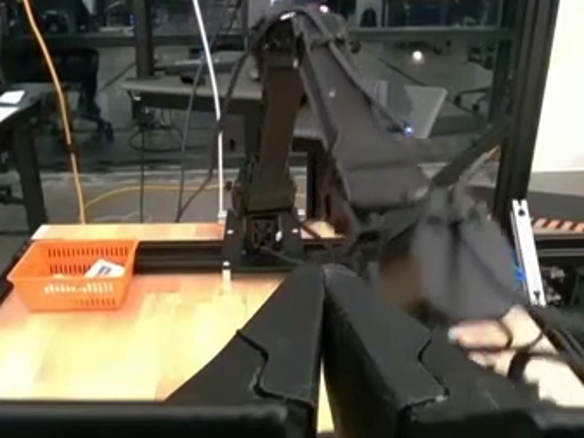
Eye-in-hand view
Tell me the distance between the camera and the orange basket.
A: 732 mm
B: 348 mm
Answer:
A
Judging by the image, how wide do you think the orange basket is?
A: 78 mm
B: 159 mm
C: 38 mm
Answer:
B
